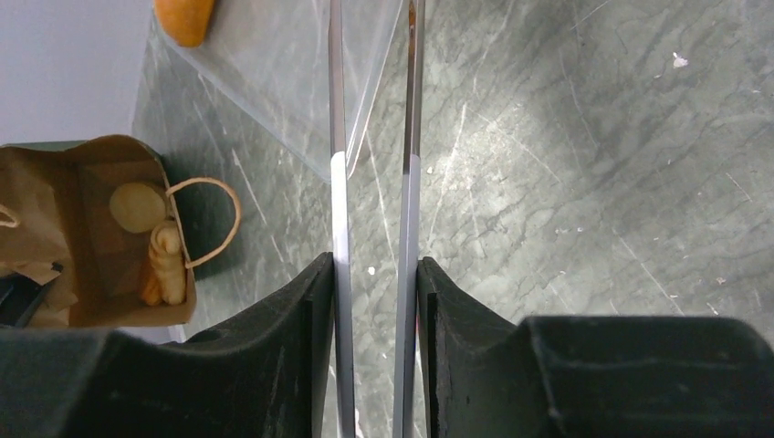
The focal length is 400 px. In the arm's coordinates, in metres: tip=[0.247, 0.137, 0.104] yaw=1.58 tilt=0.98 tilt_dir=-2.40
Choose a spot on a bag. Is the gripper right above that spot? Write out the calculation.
Bag: at (60, 228)
Going straight down, the gripper lands at: (509, 226)
Gap right in the picture ≈ -0.403 m
Gap up in the picture ≈ -0.042 m
Picture right, in the arm's axes = (cos(yaw), sin(yaw)) = (cos(1.58), sin(1.58)) = (-0.009, 1.000)
Picture up, in the arm's axes = (-sin(yaw), cos(yaw)) = (-1.000, -0.009)
Move = gap right × picture right + gap up × picture up = -0.403 × (-0.009, 1.000) + (-0.042) × (-1.000, -0.009) = (0.046, -0.403) m
Goal = tip + move = (0.247, 0.137) + (0.046, -0.403) = (0.293, -0.266) m
Length of the move = √(0.046² + (-0.403)²) = 0.406 m
Lined up (within 0.02 m)? 0.406 ≥ 0.02, so no
